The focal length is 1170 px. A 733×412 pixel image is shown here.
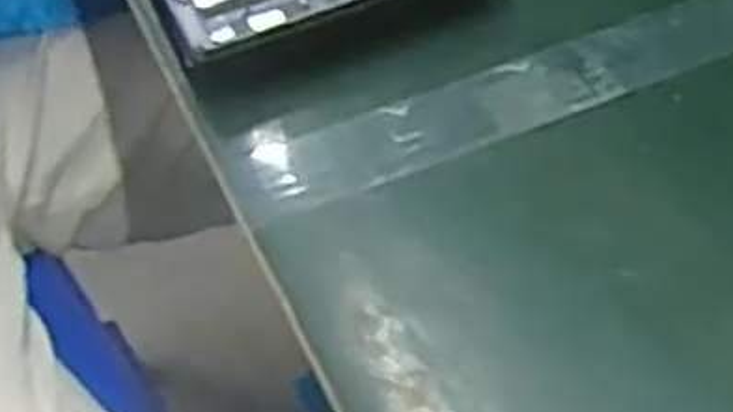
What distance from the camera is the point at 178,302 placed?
1555 mm

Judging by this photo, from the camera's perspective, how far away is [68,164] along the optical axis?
2.894 feet

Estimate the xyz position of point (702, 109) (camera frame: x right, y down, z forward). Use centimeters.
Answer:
(15.7, -4.5, 53.1)

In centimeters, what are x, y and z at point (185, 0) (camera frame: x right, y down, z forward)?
(-9.1, -10.5, 61.3)

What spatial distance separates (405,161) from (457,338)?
0.358ft

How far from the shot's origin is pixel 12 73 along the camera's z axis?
2.813ft

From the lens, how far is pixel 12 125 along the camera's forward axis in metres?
0.841

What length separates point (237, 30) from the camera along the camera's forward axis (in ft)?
1.919

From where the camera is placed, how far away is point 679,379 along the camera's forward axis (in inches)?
17.03

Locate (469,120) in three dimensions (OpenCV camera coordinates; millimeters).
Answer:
(48, -40, 537)

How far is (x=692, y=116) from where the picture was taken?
0.528 m

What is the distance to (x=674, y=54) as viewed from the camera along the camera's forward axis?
55.9 cm

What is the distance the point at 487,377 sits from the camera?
44.6 cm

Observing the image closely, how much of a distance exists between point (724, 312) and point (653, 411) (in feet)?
0.180
